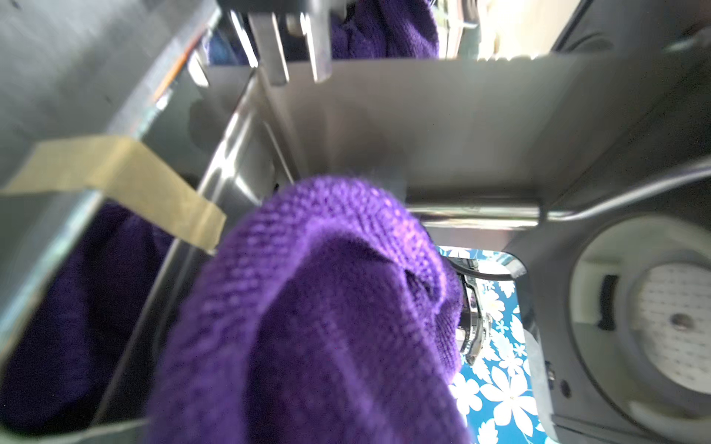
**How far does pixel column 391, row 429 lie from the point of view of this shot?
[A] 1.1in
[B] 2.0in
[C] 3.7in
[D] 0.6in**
B

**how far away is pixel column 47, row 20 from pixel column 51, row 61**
0.3in

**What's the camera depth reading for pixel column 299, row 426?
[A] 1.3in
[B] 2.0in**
B

